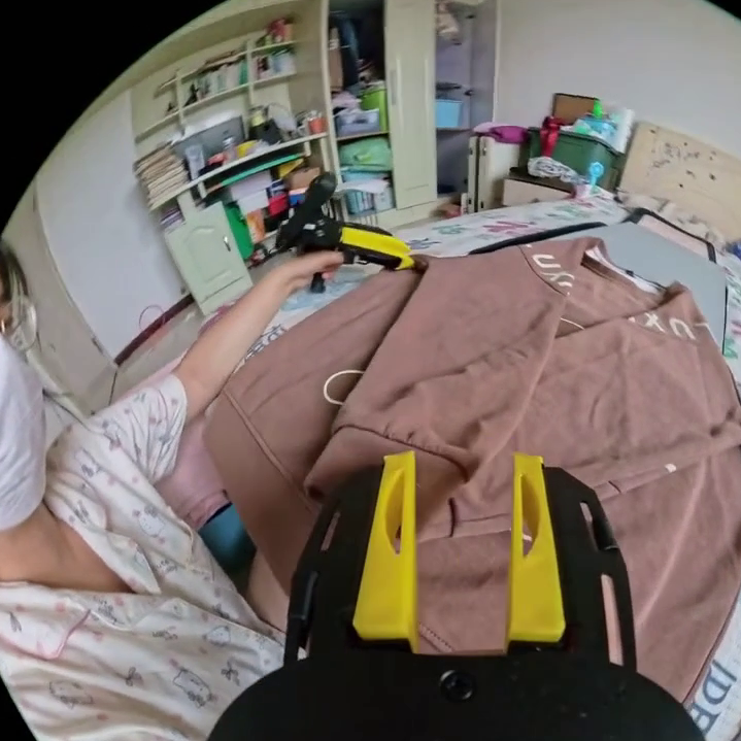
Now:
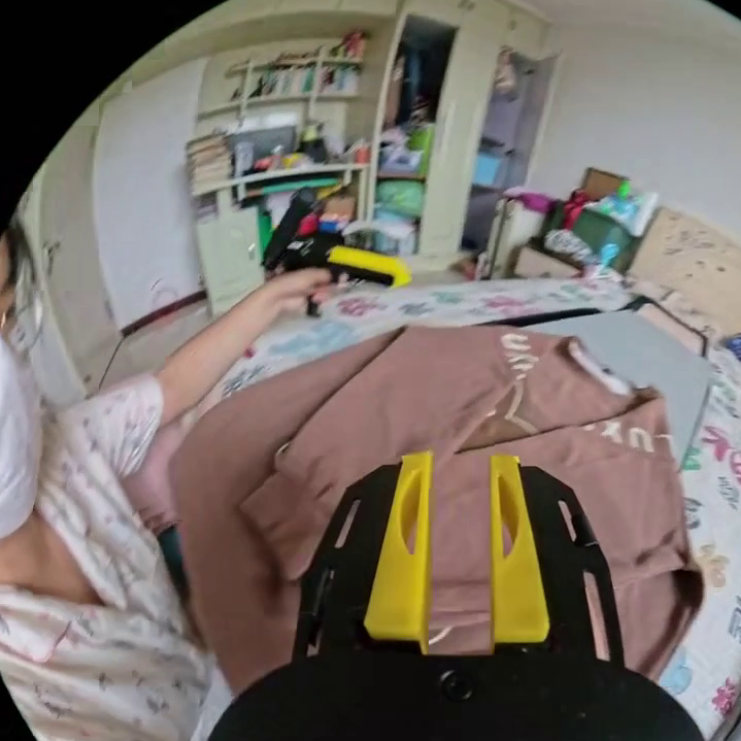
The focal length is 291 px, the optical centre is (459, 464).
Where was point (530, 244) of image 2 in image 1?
[512, 175]
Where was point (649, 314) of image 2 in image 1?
[651, 225]
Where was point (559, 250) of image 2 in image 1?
[544, 175]
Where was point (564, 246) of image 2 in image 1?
[548, 171]
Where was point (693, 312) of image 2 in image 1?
[692, 221]
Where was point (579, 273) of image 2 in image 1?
[570, 194]
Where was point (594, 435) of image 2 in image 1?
[638, 326]
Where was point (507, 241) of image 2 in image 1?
[487, 176]
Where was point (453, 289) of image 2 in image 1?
[451, 222]
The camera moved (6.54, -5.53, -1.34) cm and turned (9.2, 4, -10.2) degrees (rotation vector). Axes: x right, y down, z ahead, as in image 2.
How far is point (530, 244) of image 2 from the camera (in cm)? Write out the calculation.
Same point in image 1: (512, 175)
Lens distortion: too large to triangulate
Depth by eye ≈ 169.3 cm
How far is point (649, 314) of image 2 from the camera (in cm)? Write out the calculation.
Same point in image 1: (651, 225)
Lens distortion: too large to triangulate
Depth by eye ≈ 116.5 cm
